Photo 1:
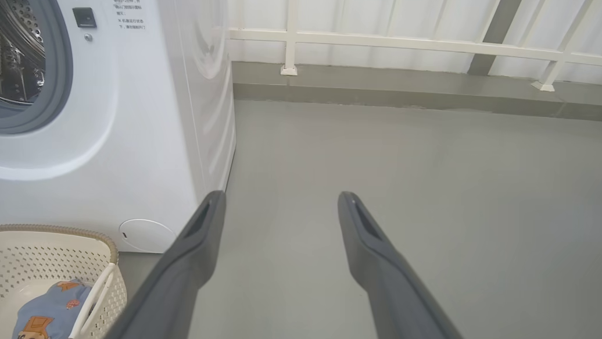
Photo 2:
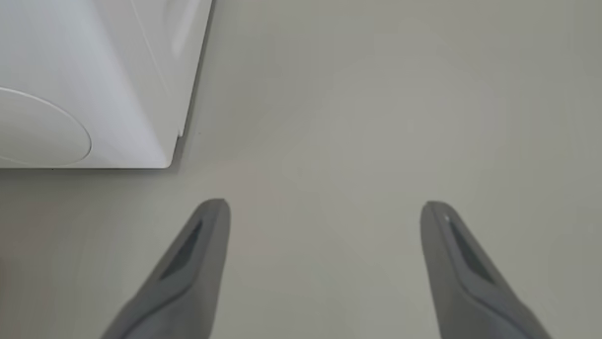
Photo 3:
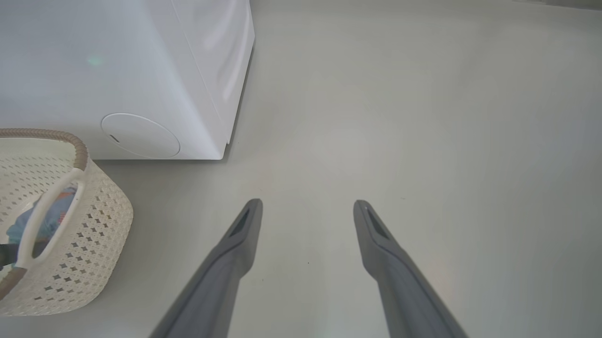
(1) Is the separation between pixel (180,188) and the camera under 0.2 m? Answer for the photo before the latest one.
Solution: Nope
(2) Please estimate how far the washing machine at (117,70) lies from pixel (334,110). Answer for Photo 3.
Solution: Straight line: 0.373 m.
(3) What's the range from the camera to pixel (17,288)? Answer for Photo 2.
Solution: Depth: 0.410 m.
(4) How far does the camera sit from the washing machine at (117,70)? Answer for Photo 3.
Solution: The washing machine at (117,70) sits about 0.255 m away.
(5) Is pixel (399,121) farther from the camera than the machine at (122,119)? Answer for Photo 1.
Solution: Yep
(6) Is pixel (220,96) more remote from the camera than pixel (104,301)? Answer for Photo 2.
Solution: Yep
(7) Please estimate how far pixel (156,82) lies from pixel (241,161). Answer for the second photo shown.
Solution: Estimated: 0.111 m.
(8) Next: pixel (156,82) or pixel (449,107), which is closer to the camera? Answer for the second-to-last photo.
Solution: I'd say pixel (156,82).
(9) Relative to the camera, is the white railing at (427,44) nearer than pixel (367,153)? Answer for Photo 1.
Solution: Nope
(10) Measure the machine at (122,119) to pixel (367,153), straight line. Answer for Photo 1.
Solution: About 0.728 m apart.
